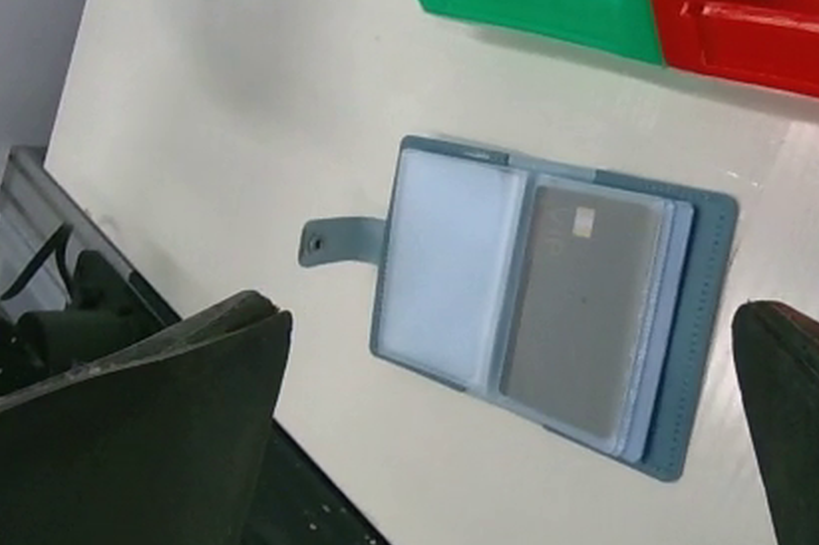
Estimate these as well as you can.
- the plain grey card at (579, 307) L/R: Right.
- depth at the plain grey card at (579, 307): 293 mm.
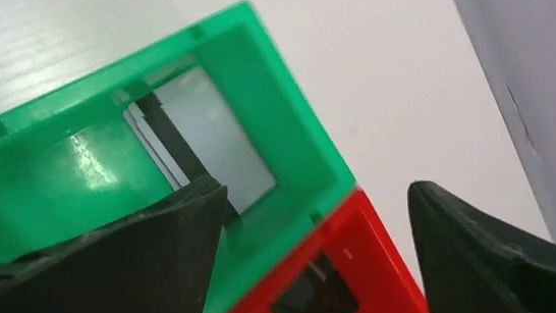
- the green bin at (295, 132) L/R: Left.
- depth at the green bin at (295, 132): 230 mm.
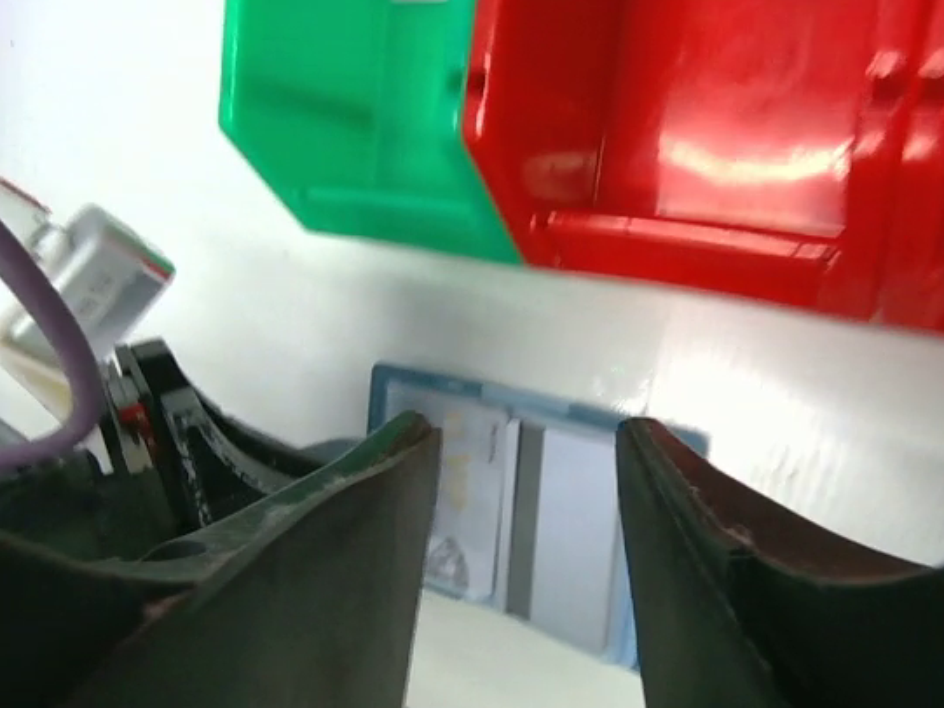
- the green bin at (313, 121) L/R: Left.
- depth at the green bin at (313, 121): 294 mm.
